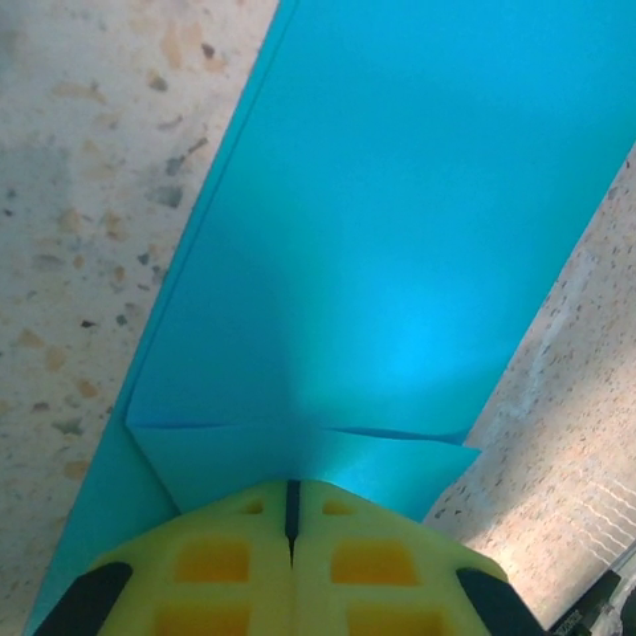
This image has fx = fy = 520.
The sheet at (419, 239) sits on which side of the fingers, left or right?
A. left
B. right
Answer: B.
